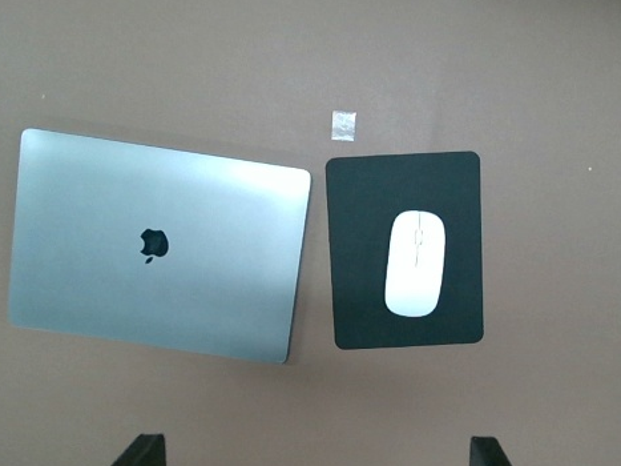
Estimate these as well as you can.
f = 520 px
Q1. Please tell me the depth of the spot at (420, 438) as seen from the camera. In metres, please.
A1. 0.564 m

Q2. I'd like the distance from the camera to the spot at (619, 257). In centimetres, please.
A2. 53.2 cm

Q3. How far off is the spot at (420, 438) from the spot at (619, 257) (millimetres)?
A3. 296 mm

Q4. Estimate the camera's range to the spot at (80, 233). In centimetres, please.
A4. 56.3 cm

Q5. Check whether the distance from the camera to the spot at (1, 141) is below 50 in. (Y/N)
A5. Y

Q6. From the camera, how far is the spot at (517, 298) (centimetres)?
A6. 54.4 cm

